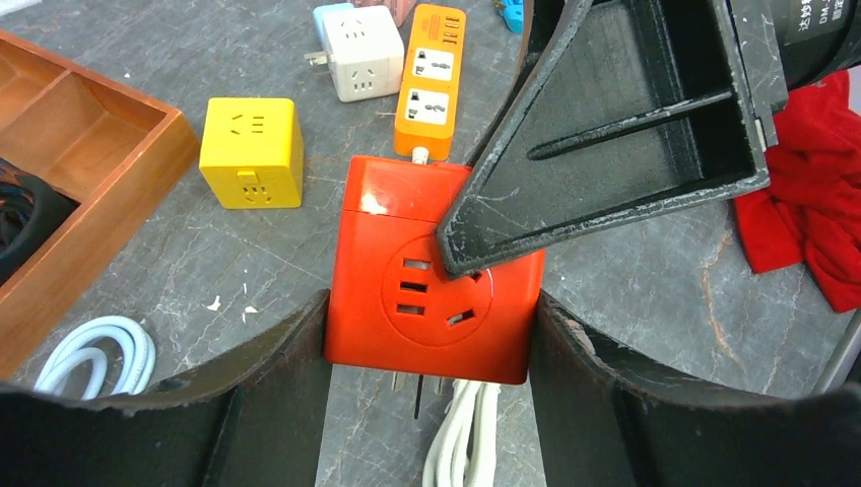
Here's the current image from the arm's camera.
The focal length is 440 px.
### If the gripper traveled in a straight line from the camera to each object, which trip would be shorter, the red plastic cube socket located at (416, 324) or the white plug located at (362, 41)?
the red plastic cube socket

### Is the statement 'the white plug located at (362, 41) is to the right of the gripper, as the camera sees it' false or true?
false

